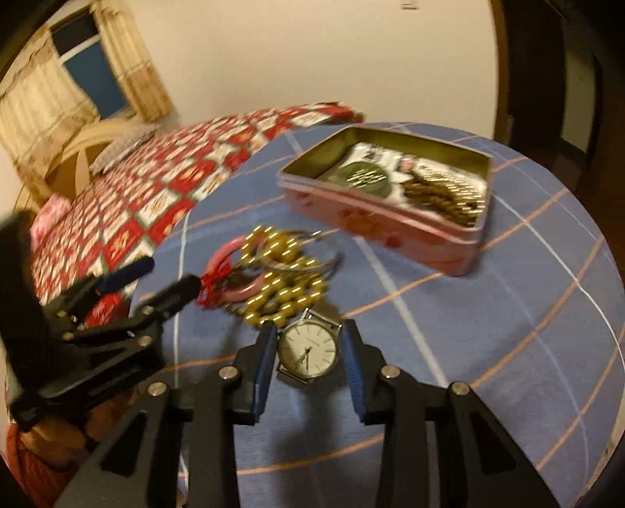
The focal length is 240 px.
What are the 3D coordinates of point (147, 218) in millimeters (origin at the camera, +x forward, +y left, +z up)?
(351, 279, 86)

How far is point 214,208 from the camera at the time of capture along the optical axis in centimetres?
29.3

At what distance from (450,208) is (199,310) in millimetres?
243

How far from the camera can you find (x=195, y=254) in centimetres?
24.3

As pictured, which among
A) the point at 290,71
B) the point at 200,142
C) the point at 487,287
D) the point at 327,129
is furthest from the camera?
the point at 290,71

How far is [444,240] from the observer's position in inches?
5.75

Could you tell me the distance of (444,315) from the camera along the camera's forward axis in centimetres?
14.7

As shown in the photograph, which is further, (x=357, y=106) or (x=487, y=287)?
(x=357, y=106)

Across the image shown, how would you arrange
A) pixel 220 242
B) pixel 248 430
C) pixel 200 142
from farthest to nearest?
pixel 200 142, pixel 220 242, pixel 248 430

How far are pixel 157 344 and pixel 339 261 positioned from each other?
0.496 feet

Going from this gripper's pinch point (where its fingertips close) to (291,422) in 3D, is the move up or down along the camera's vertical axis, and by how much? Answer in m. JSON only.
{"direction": "down", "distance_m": 0.060}

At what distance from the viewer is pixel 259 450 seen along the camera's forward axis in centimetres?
11.5

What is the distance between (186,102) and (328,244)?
7.907 feet

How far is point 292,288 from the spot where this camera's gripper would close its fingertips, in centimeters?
5.8

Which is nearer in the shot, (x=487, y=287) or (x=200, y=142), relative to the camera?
(x=487, y=287)

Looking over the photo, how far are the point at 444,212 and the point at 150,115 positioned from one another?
2.26 metres

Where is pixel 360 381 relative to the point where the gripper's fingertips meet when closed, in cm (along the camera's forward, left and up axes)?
(-5.3, -1.9, -0.4)

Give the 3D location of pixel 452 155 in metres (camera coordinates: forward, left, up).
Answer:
(0.218, -0.172, 0.130)

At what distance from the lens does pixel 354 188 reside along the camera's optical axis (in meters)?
0.24

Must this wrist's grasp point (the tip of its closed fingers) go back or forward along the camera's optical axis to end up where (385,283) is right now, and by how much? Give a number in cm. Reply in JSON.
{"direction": "forward", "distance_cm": 4.7}

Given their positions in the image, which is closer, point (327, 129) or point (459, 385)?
point (459, 385)

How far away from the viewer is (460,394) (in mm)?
60

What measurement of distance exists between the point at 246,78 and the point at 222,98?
401 mm

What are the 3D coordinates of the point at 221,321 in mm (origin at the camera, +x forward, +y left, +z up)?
(187, 70, -45)

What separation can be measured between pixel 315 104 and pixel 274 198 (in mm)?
531

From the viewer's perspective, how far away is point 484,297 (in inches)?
5.65

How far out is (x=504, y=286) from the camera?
143 mm
